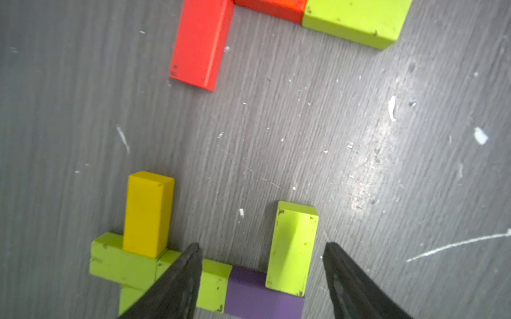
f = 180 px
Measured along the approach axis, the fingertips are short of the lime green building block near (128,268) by 1.2 inches.
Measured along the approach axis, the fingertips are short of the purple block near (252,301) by 0.5 inches.
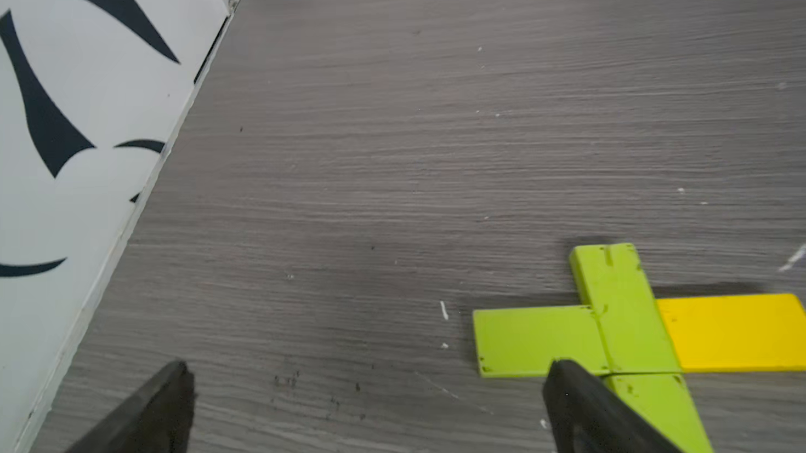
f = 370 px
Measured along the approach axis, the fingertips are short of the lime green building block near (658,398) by 1.8 inches.
